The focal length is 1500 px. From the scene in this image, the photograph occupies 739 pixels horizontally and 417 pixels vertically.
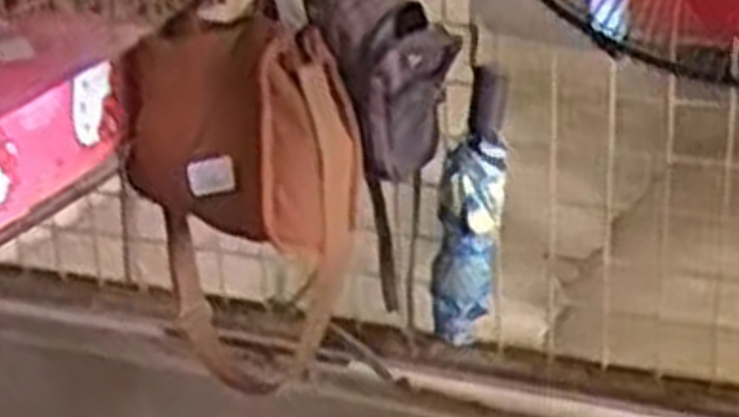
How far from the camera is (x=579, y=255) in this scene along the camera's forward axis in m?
1.471

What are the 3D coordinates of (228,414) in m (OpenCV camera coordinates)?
(-0.156, 0.227, 1.652)

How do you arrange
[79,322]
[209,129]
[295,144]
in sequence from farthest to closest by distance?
[79,322] → [209,129] → [295,144]

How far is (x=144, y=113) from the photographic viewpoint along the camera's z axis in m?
1.476

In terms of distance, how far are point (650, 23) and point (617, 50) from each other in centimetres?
4.0

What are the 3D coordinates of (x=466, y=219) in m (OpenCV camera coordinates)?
(0.093, 0.010, 1.441)

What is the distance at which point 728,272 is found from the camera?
1419mm

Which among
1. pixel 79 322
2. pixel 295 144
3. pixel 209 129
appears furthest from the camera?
pixel 79 322

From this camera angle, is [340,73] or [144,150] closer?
[340,73]

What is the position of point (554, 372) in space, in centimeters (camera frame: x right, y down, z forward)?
(18.8, 16.6, 152.2)

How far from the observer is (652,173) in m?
1.411

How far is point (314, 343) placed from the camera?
1.562 meters

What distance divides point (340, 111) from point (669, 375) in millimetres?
415

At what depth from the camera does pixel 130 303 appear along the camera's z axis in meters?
1.741

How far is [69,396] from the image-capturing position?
1735mm

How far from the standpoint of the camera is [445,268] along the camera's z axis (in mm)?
1451

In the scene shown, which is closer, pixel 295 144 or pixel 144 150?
pixel 295 144

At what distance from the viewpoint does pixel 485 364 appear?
1.542 meters

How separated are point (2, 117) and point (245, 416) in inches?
18.83

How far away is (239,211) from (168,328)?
1.268ft

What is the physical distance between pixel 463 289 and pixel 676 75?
0.933 ft

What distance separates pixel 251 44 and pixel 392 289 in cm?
28.9

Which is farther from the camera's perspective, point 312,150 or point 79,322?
point 79,322
